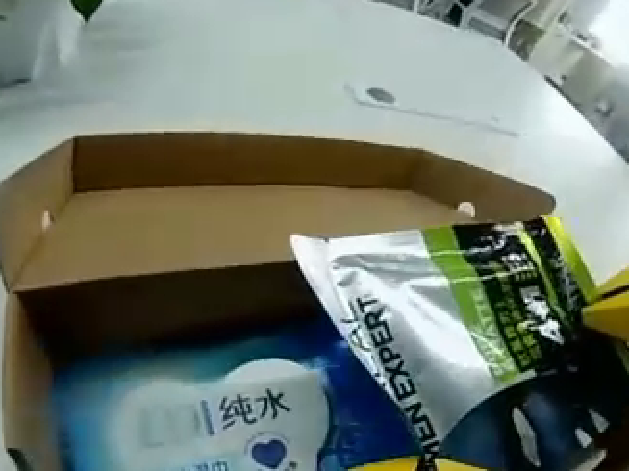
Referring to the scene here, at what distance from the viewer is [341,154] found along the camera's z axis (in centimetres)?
33.1

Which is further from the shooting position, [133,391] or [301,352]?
[301,352]

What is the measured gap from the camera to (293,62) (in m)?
0.530

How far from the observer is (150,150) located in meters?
0.276

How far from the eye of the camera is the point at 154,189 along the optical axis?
0.281m

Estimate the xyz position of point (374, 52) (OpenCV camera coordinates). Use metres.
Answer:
(0.085, -0.314, 0.642)

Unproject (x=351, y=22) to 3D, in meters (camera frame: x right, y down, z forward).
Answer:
(0.048, -0.431, 0.741)

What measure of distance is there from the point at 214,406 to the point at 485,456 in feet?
0.398

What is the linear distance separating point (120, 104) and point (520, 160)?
1.717 ft

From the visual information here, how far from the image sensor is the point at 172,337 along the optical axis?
0.619 feet

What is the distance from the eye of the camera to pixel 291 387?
0.618ft

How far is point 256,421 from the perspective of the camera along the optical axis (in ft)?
0.567

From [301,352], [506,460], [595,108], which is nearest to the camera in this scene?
[506,460]

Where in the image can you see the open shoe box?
[208, 233]

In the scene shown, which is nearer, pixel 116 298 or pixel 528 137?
pixel 116 298

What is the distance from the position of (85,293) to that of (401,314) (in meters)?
0.129

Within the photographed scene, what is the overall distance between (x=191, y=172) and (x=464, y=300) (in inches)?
8.62

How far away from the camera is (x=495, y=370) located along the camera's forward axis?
140mm

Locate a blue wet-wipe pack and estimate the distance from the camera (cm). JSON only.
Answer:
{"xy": [208, 446], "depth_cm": 16.0}
